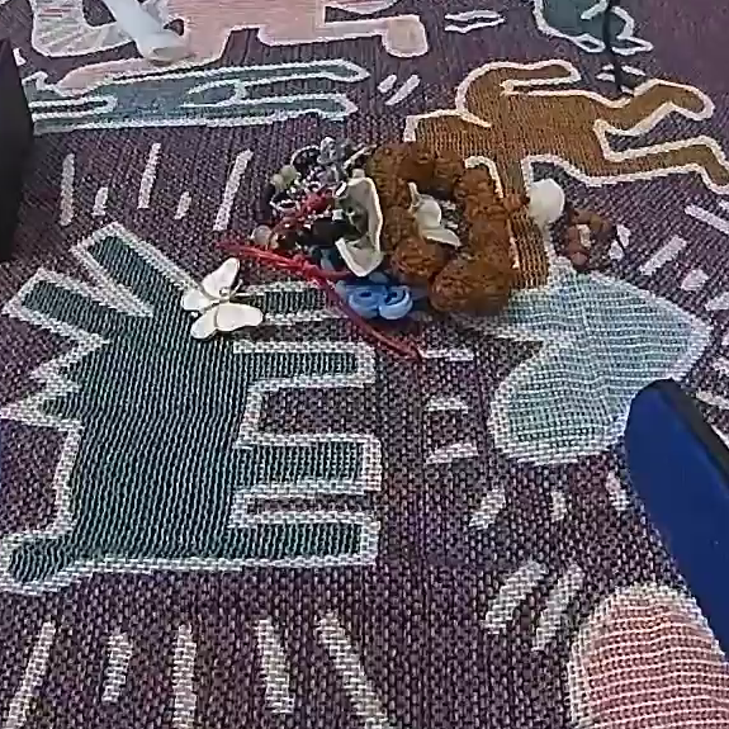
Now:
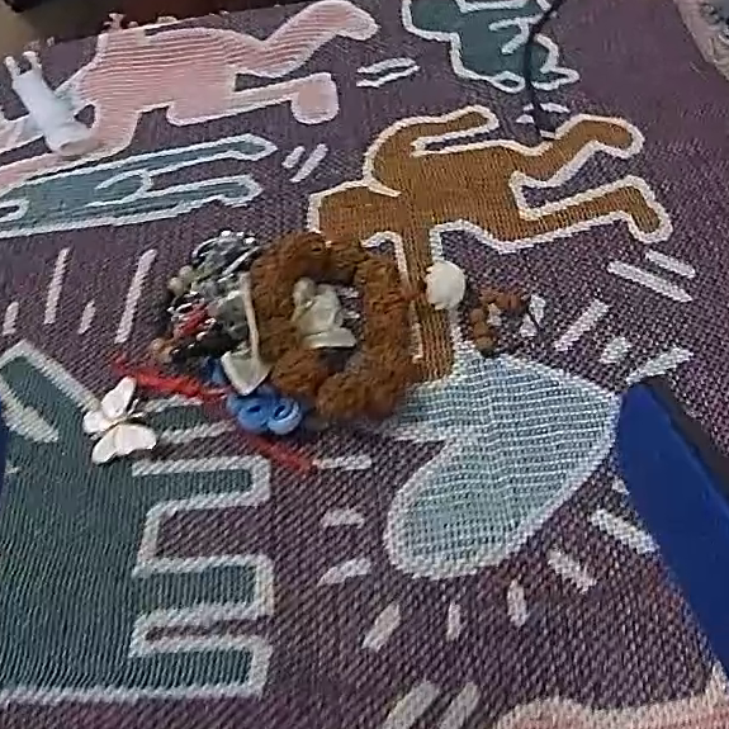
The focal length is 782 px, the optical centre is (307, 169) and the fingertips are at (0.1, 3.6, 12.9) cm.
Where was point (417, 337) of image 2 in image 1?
[514, 249]
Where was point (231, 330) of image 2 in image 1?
[349, 216]
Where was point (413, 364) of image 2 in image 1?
[513, 271]
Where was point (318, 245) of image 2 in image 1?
[425, 154]
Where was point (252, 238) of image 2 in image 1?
[358, 144]
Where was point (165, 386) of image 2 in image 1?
[274, 267]
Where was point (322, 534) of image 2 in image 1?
[428, 417]
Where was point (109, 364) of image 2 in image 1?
[208, 249]
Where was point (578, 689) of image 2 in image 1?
[673, 575]
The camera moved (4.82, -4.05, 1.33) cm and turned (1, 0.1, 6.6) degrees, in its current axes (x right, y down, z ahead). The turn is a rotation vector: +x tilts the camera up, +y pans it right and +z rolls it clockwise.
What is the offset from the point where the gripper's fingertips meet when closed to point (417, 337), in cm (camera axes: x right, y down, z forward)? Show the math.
Match in image 1: (514, 249)
Lens distortion: small
With the camera's turn undone = (514, 249) rotated by (-1, -0.1, -6.6) degrees = (522, 238)
Disparity in x = 522 - 417 = 105 px
Pixels from centre = 522 - 307 = 215 px
Depth = (focal length * move right - pixels from centre * move ahead) / disparity = (782 * 4.82 - 215 * 1.33) / 105 = (3769.24 - 285.95) / 105 = 3483.29 / 105 = 33.2 cm
Right of the camera ≈ 4.8 cm
Down from the camera ≈ 7.3 cm
From the fingertips = (right, down, depth) - fingertips = (4.8, 7.3, 33.2) - (0.1, 3.6, 12.9) = (4.7, 3.7, 20.3) cm
If I closed now, would that point be between the fingertips? no
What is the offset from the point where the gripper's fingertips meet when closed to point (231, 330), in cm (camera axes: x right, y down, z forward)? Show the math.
Match in image 1: (349, 216)
Lens distortion: small
With the camera's turn undone = (349, 216) rotated by (-1, -0.1, -6.6) degrees = (354, 225)
Disparity in x = 354 - 231 = 123 px
Pixels from centre = 354 - 307 = 47 px
Depth = (focal length * move right - pixels from centre * move ahead) / disparity = (782 * 4.82 - 47 * 1.33) / 123 = (3769.24 - 62.51) / 123 = 3706.73 / 123 = 30.1 cm
Right of the camera = (x - centre x) * depth / focal length = (231 - 307) * 30.1 / 782 = -2.9 cm
Down from the camera = (y - centre y) * depth / focal length = (330 - 169) * 30.1 / 782 = 6.2 cm
From the fingertips = (right, down, depth) - fingertips = (-2.9, 6.2, 30.1) - (0.1, 3.6, 12.9) = (-3.0, 2.6, 17.2) cm
If I closed now, would that point be between the fingertips? no
